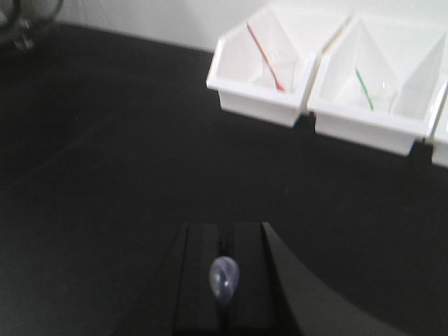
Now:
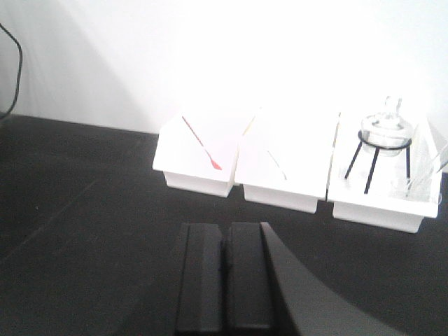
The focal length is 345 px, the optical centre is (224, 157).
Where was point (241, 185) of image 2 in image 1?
[312, 115]
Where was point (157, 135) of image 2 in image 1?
[212, 52]
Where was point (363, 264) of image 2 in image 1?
out of view
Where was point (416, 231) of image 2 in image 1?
out of view
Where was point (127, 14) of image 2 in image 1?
out of view
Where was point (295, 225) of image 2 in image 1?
[377, 168]
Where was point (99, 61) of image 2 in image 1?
out of view
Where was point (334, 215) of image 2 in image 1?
[433, 162]
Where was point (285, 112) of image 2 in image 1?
[378, 29]
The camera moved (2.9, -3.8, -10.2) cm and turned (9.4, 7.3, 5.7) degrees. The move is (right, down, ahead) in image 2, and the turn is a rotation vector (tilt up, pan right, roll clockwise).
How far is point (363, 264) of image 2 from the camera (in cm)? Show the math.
Match in image 1: out of view, so can't triangulate
Estimated depth ≈ 49.9 cm
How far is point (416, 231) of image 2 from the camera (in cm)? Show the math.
Match in image 1: out of view, so can't triangulate
Estimated depth ≈ 54.6 cm
